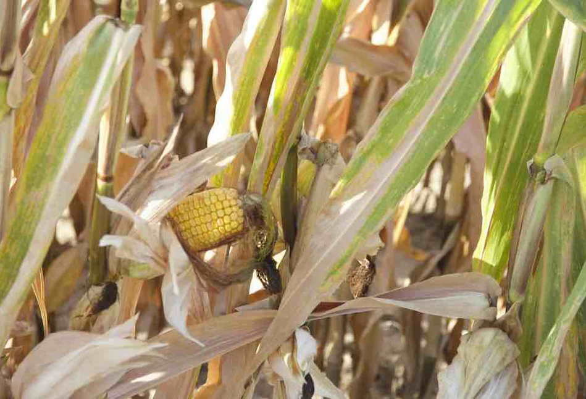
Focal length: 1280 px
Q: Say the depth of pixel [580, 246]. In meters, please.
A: 1.229 meters
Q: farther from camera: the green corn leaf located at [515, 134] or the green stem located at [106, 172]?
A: the green corn leaf
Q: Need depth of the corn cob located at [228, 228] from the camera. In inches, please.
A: 41.9 inches
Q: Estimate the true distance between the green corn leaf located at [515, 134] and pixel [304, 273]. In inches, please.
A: 10.2 inches
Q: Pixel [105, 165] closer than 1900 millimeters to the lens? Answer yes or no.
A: yes
